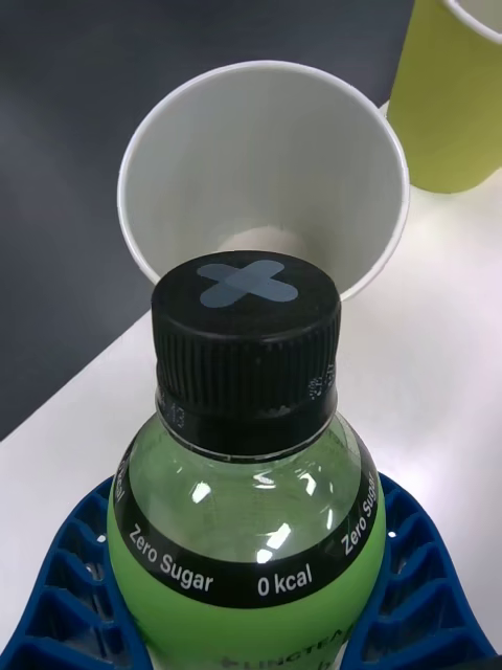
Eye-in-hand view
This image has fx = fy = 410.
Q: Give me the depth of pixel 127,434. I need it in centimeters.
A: The camera is 47.9 centimeters from pixel 127,434.
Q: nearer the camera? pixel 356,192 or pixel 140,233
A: Going with pixel 140,233.
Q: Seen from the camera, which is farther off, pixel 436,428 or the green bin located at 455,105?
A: The more distant is pixel 436,428.
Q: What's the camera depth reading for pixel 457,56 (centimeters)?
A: Somewhere near 34.3 centimeters.
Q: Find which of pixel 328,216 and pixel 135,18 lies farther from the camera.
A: Pixel 135,18 sits farther back.
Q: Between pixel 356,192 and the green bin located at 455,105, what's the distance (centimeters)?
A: About 14.0 centimeters, straight-line.
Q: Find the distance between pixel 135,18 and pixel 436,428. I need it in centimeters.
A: About 178.1 centimeters, straight-line.
